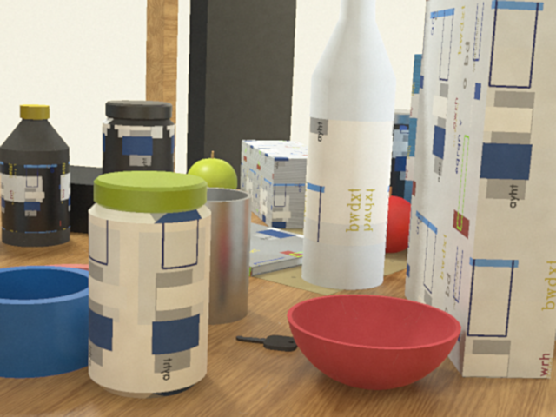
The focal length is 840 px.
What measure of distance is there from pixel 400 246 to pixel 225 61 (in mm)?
1183

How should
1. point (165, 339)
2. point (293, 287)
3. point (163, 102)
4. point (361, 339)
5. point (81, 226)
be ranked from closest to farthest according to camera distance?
point (165, 339) < point (361, 339) < point (293, 287) < point (163, 102) < point (81, 226)

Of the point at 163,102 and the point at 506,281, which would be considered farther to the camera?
the point at 163,102

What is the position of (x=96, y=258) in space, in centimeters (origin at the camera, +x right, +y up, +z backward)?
(-10.6, -2.9, -49.3)

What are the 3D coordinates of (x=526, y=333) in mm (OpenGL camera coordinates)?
(163, -82, -553)

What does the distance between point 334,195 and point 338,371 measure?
0.253m

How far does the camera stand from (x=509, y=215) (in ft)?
1.763

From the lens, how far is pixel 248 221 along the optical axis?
0.650 m

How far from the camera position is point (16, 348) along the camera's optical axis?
0.521m

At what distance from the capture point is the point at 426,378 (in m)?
0.553

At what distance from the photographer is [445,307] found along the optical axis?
604mm

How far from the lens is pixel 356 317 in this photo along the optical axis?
23.47 inches

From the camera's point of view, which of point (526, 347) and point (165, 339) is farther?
point (526, 347)

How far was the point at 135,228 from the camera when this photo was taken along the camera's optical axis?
0.477 meters

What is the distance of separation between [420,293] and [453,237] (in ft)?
0.344

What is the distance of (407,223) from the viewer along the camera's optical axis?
869 millimetres
